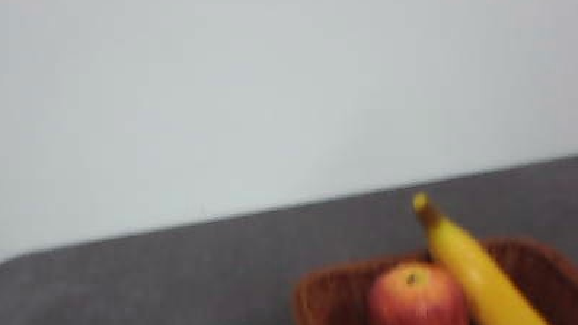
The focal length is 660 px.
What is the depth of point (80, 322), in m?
0.616
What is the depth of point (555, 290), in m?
0.454
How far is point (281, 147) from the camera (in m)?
0.752
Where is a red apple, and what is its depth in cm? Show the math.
Location: (415, 300)
Endpoints: (367, 308), (466, 302)
Apparent size = √((466 - 367)² + (308 - 302)²) = 99 px
Actual size ≈ 6.3 cm
Depth = focal length × actual size / apparent size = 660 × 6.3 / 99 = 42.0 cm
